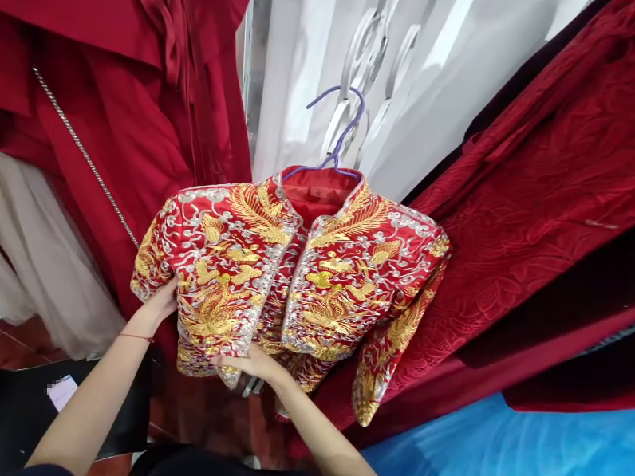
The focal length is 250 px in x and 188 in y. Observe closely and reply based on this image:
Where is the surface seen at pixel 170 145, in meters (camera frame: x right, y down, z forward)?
(-0.260, -0.220, 0.401)

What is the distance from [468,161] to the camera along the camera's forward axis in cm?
35.4

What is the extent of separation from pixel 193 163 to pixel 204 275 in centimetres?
29.5

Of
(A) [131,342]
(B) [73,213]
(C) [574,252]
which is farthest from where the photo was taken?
(B) [73,213]

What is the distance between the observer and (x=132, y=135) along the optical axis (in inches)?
13.96

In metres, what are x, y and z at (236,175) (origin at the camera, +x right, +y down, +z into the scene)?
(-0.198, -0.199, 0.573)

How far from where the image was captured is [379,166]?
628 millimetres

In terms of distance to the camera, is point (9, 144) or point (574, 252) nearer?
point (574, 252)

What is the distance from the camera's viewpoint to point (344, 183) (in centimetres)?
35.1

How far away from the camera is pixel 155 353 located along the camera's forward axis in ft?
3.125

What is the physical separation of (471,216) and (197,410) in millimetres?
1533

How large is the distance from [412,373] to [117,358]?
0.439 metres

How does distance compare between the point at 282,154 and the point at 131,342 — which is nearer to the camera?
the point at 131,342

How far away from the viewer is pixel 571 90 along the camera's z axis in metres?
0.300

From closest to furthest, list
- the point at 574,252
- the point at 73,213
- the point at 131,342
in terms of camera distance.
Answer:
the point at 574,252
the point at 131,342
the point at 73,213

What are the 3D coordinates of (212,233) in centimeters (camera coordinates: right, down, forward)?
(-15.1, -1.0, 33.2)

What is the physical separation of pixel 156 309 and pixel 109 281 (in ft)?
1.308

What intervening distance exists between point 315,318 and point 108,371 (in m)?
0.350

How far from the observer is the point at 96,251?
540 mm

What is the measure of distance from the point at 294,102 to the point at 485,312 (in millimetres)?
606

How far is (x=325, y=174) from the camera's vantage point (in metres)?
0.337

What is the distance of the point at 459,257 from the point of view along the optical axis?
15.63 inches
